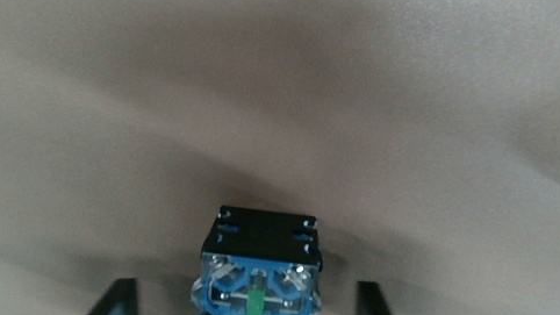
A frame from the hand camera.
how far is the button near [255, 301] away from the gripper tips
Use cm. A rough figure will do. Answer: 4 cm
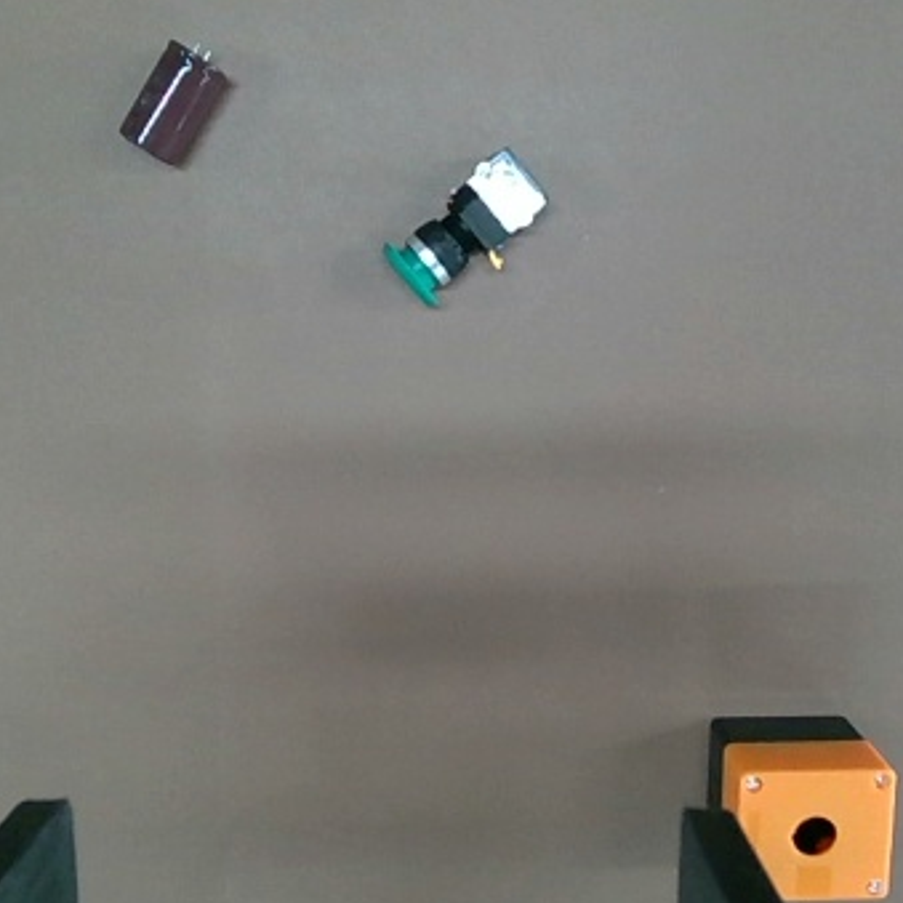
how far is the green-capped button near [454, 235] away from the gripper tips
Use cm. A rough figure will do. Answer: 37 cm
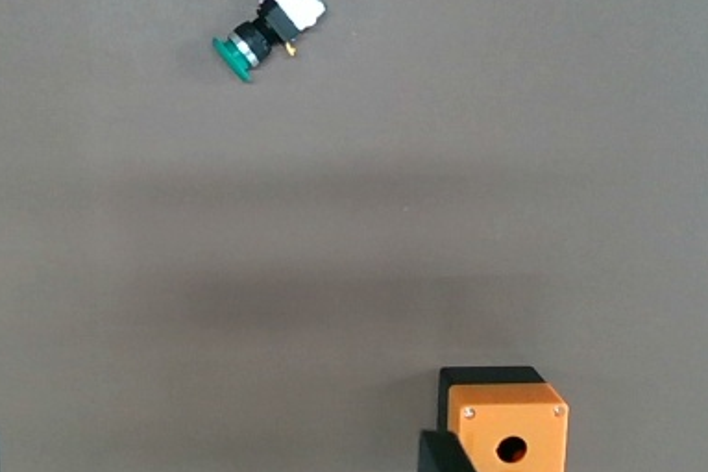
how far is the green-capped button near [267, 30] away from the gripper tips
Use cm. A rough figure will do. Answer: 37 cm
